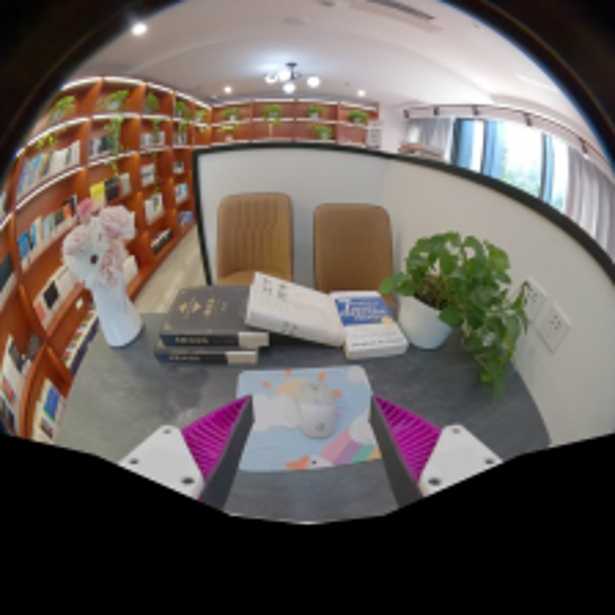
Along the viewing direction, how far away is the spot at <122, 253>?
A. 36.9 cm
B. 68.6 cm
A
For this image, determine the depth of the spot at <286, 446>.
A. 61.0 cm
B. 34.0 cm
B
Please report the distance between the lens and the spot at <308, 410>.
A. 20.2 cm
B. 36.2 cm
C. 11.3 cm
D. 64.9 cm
B
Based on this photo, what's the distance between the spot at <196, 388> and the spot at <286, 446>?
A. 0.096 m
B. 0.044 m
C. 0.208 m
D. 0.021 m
C
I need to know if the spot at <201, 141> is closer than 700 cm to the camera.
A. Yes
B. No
A
